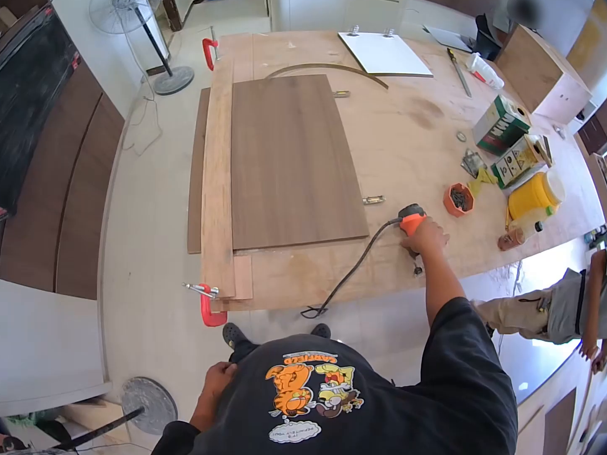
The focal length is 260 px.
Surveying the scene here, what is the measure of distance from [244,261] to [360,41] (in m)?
1.13

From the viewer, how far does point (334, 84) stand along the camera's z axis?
84.6 cm

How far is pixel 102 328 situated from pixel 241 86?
5.548 feet

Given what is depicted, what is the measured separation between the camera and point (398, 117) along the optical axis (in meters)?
0.84

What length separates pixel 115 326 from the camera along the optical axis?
1244 millimetres

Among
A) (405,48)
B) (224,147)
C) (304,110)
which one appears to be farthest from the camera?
(405,48)

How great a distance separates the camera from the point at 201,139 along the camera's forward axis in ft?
2.35

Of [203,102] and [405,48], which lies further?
[405,48]

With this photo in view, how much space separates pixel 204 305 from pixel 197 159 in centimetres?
43.1

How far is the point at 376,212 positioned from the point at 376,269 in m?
0.16

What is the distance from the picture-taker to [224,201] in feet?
2.16

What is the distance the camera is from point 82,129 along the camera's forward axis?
1.06 meters

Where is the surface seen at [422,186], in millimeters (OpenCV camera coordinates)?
(385, -129, 761)

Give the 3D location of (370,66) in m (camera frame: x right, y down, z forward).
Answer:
(0.295, -0.667, 0.904)

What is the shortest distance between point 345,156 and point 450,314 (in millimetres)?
530

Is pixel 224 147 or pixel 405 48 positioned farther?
pixel 405 48

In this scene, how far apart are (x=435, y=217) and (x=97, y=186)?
1.81 m

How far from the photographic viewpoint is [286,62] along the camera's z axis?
2.918 feet

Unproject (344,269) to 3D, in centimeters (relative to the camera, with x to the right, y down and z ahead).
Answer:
(10.7, 10.8, 66.1)

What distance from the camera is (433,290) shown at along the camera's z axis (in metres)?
0.45

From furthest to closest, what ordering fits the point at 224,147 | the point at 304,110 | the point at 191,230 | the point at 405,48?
the point at 405,48 > the point at 304,110 > the point at 224,147 > the point at 191,230

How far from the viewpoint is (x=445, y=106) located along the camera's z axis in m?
0.89

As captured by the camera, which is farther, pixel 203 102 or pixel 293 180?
pixel 203 102
